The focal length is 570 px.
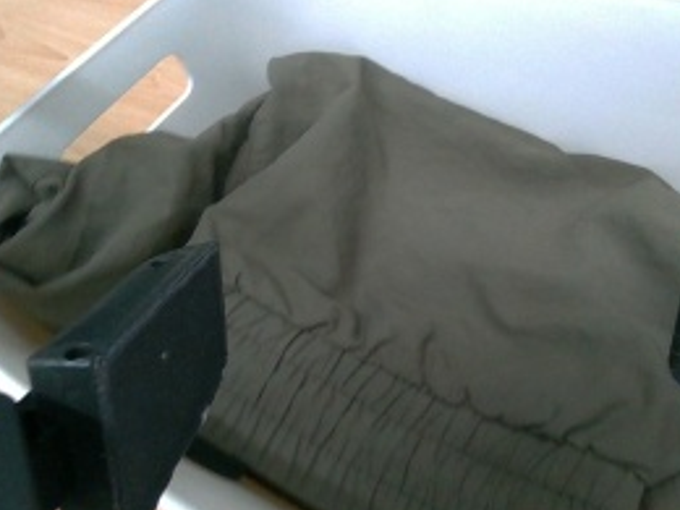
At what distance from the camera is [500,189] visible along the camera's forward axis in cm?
23.7

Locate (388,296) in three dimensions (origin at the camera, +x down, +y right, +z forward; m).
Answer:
(0.016, 0.019, 0.217)

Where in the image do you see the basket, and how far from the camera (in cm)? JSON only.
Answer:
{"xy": [621, 56], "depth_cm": 19.7}

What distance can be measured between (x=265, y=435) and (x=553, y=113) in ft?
0.552

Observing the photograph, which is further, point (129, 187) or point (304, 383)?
point (129, 187)

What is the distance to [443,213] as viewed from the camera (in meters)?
0.237

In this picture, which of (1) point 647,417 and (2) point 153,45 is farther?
(2) point 153,45

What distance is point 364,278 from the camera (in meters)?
0.224

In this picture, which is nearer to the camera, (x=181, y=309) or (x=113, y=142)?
(x=181, y=309)

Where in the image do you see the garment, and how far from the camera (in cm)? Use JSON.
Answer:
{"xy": [466, 239], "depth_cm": 22.6}

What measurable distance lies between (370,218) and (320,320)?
5.8 cm

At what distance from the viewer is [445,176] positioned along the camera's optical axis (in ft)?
0.806

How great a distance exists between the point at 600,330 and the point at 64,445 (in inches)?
6.37

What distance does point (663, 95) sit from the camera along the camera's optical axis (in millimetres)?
197

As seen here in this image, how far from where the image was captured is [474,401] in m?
0.174

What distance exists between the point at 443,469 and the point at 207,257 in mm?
116

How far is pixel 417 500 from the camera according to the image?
0.536 feet

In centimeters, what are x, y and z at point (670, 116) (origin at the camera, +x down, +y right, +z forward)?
(-5.2, 12.3, 20.0)

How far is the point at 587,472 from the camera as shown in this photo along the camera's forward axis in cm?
14.7
